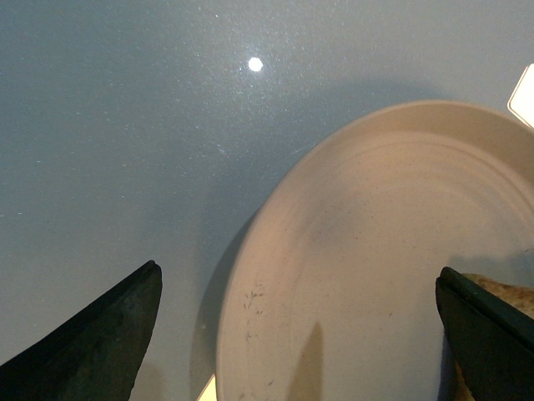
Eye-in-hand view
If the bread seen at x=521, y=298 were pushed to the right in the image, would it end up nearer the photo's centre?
no
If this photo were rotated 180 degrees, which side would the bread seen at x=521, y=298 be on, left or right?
left
